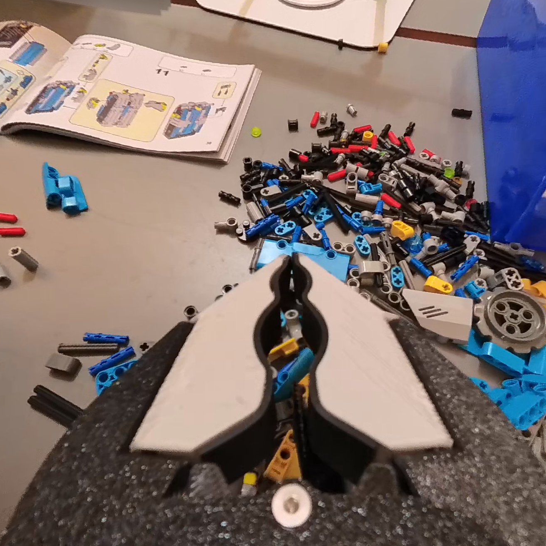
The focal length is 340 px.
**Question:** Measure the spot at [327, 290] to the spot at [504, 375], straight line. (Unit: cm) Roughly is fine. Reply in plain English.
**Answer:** ~14 centimeters

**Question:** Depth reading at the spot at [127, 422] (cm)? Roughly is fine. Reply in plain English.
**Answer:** Around 7 centimeters.

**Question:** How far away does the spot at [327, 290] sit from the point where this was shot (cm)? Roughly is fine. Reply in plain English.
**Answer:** Roughly 11 centimeters.

